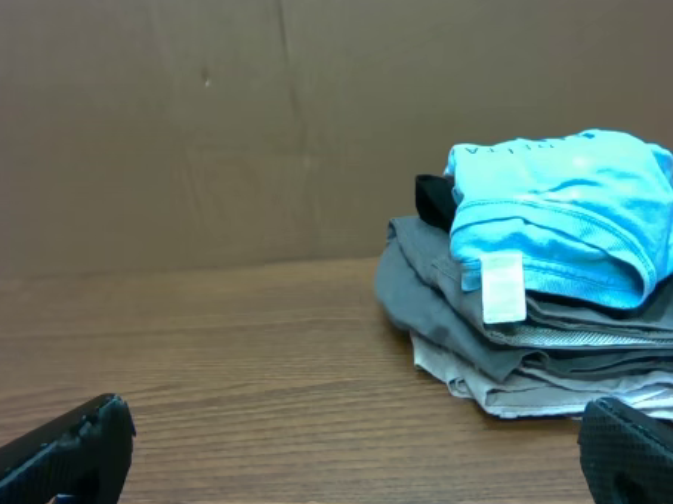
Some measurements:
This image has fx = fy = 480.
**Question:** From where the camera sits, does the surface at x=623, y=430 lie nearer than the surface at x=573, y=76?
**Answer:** yes

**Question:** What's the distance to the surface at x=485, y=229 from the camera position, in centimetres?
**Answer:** 33

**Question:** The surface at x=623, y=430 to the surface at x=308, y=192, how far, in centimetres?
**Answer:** 56

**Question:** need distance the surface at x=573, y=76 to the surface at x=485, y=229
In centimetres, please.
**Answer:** 32

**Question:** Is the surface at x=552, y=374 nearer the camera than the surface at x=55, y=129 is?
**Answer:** yes

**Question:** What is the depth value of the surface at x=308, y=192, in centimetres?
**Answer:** 62

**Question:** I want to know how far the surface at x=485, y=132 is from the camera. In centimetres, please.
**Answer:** 57

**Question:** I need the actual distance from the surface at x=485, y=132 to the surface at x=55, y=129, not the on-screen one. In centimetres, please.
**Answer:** 54

